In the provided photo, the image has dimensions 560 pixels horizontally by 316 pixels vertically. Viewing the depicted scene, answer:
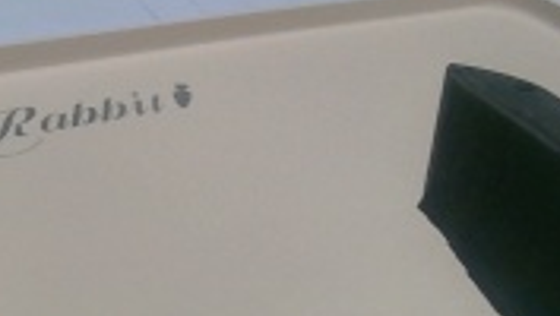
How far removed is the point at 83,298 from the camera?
0.209m

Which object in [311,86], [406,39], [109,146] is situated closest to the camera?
[109,146]

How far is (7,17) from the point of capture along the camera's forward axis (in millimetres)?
351

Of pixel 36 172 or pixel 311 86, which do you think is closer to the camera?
pixel 36 172

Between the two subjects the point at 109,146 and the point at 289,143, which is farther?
the point at 289,143

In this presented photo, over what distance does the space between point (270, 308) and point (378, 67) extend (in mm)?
175

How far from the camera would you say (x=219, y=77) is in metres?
0.327

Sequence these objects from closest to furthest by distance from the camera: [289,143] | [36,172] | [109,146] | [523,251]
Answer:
[523,251] < [36,172] < [109,146] < [289,143]

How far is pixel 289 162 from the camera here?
0.284 meters

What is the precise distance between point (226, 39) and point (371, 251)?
0.154 metres

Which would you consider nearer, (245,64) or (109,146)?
(109,146)

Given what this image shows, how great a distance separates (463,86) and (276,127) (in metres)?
0.197

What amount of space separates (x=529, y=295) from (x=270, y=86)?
0.240 metres

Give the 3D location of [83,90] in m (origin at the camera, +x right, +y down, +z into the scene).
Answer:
(-0.088, -0.031, 0.299)

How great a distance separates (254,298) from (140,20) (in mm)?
205

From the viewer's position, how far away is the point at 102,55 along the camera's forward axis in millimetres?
323

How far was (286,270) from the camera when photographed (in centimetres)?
23.5

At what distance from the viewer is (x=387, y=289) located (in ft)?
0.778

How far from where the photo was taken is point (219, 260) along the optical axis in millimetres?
233

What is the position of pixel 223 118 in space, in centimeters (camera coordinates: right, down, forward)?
(-2.6, -1.7, 30.0)

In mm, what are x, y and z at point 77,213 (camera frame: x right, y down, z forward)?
(-72, 20, 238)

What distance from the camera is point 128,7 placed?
0.382 metres

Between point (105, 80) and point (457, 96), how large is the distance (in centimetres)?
22.9
